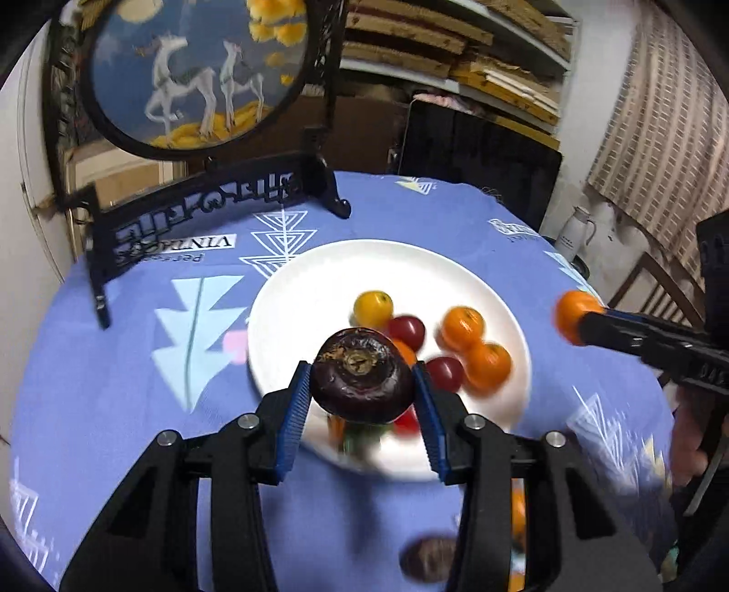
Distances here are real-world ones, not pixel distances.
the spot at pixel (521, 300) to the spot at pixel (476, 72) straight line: 46.7 in.
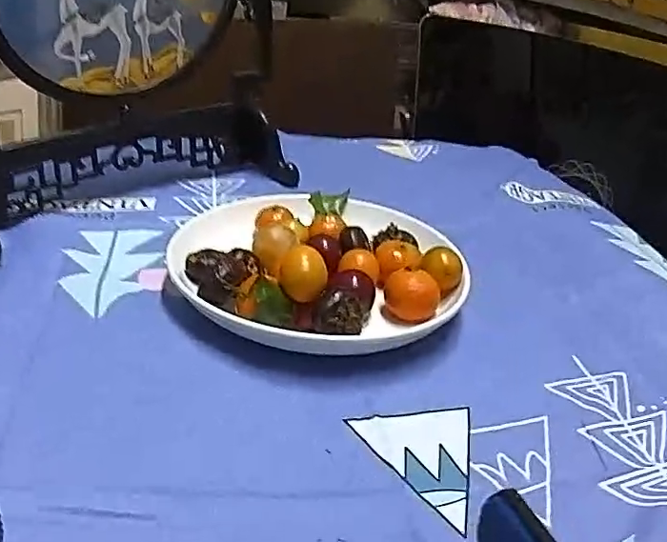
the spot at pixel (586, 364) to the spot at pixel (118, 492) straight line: 14.8 in.
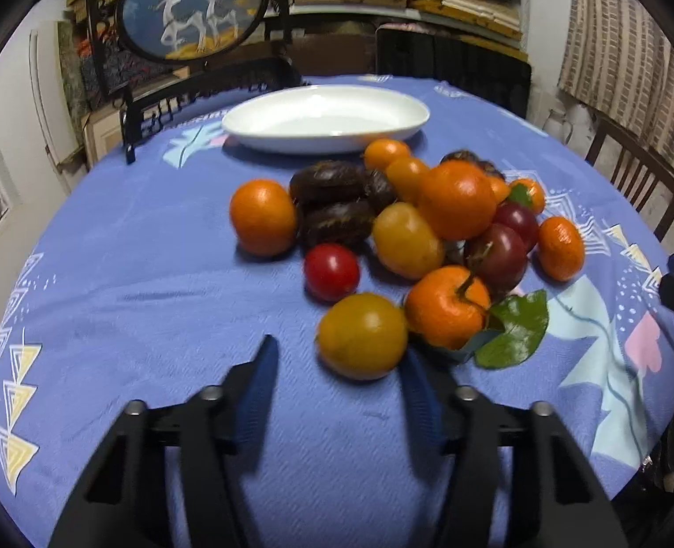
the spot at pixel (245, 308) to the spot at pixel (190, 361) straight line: 1.7 in.
